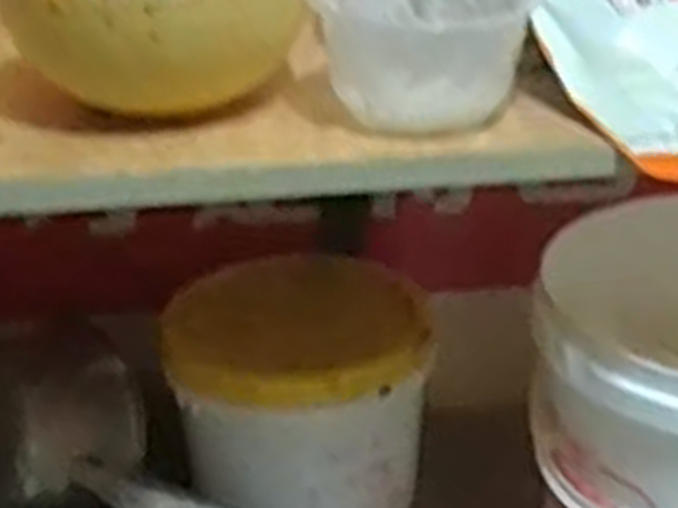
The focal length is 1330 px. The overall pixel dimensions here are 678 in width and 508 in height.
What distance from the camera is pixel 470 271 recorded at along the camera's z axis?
1056 millimetres

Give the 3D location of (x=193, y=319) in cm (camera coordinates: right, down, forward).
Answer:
(-10.3, 4.7, 95.8)

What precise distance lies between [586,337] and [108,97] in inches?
14.22

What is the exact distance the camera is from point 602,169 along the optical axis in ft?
2.12

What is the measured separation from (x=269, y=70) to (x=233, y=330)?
11.86 inches

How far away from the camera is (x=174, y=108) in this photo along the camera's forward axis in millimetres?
674

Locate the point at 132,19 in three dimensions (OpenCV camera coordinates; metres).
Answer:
(-0.093, -0.106, 0.608)

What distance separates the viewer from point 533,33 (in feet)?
2.21

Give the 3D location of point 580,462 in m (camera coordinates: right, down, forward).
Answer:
(0.141, 0.122, 0.775)

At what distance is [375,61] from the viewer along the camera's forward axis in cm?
62.1

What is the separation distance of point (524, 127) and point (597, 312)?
0.654ft

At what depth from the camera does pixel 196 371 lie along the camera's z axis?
94.1 centimetres

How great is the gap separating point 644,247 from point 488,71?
22.9 cm

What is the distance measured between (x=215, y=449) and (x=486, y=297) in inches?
10.83

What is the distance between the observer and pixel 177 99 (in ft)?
2.19

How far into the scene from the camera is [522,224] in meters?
1.05

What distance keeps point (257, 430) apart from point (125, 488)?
0.10m

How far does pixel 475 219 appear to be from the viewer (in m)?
1.05
